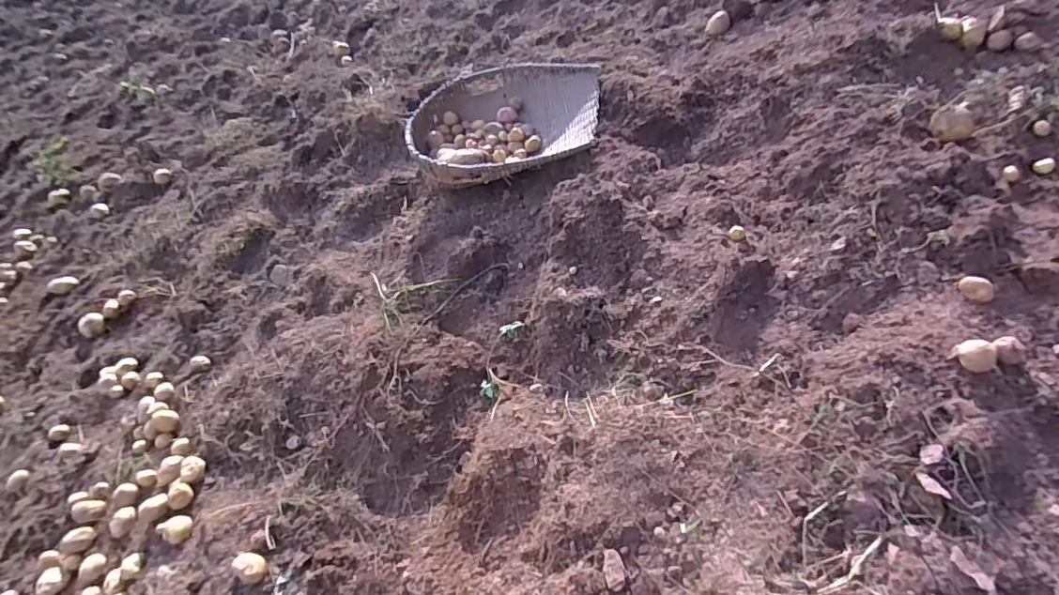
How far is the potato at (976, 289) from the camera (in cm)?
90.7
